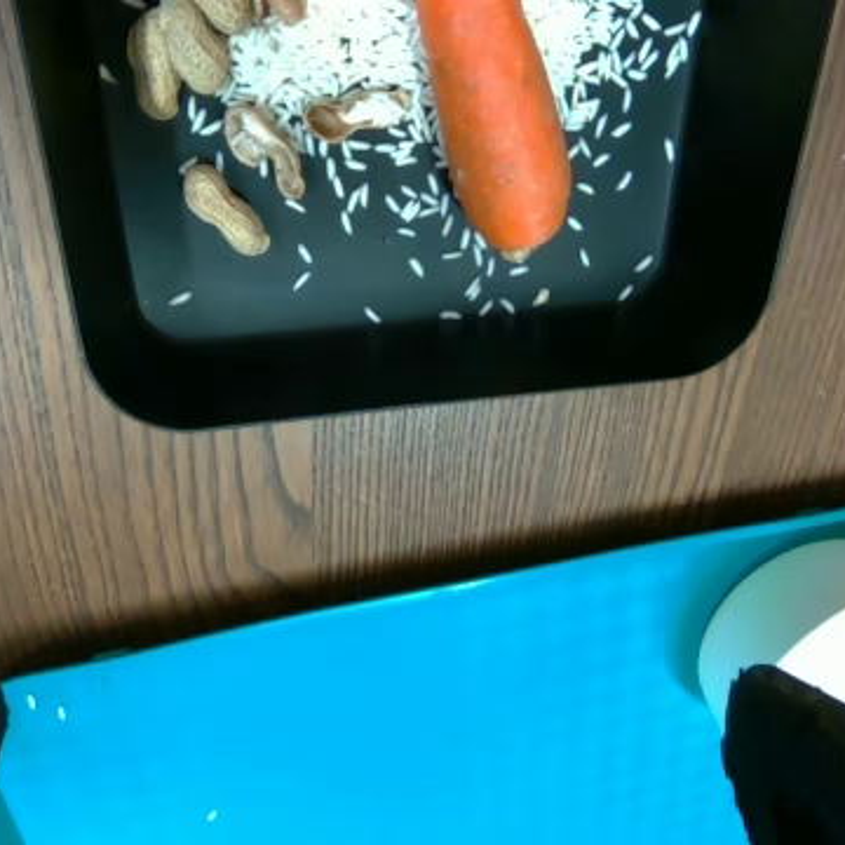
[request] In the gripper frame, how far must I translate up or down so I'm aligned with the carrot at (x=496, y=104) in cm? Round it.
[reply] Move 6 cm up.
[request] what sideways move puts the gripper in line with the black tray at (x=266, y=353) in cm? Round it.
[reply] Something like 3 cm to the left.
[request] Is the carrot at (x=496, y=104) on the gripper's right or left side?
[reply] Should be right.
